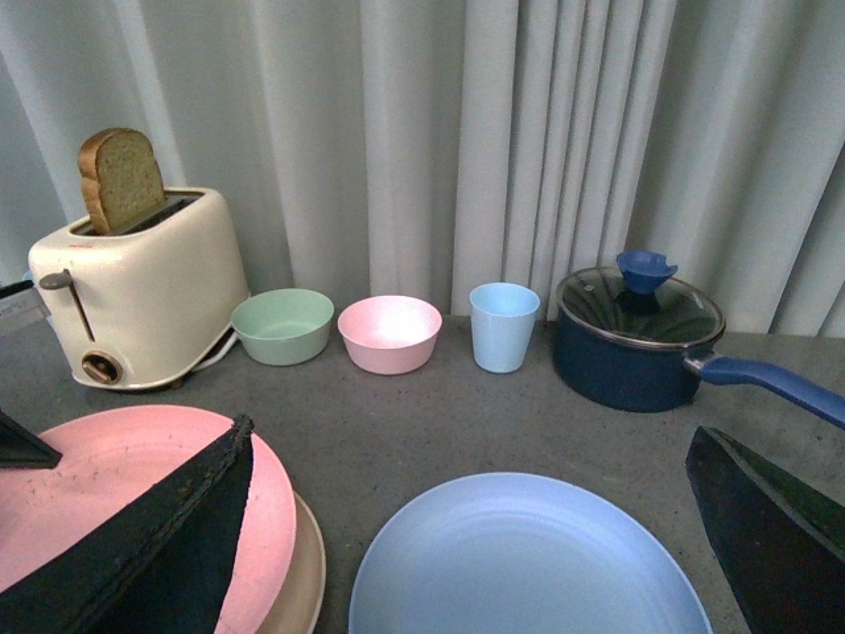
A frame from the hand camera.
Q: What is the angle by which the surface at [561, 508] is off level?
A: 38°
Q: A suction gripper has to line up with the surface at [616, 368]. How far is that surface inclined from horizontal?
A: 87°
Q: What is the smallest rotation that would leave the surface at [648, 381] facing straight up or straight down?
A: 87°
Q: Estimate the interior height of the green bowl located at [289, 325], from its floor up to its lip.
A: 1.5 inches
